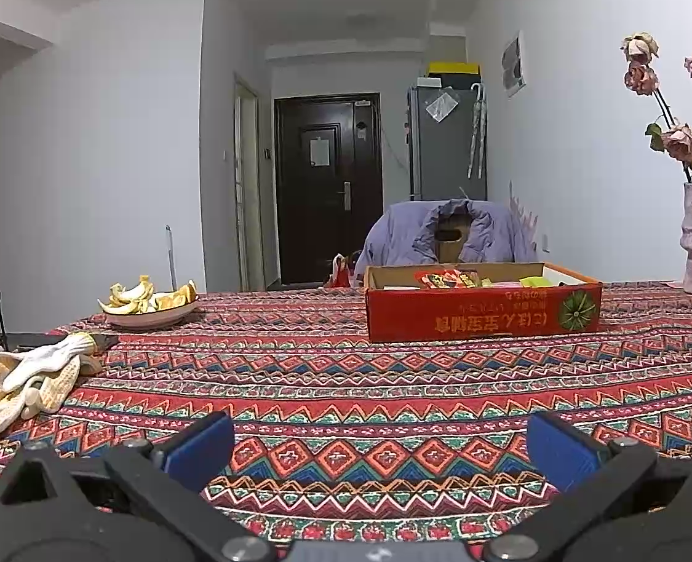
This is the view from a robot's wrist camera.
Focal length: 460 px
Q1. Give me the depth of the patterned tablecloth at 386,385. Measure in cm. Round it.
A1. 45 cm

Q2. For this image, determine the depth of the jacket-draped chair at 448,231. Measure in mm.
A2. 1560 mm

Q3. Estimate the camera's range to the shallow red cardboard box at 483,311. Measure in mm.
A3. 573 mm

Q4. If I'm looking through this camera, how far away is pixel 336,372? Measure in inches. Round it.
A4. 20 in

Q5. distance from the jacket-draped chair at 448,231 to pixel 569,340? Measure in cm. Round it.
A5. 104 cm

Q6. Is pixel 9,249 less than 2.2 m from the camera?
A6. no

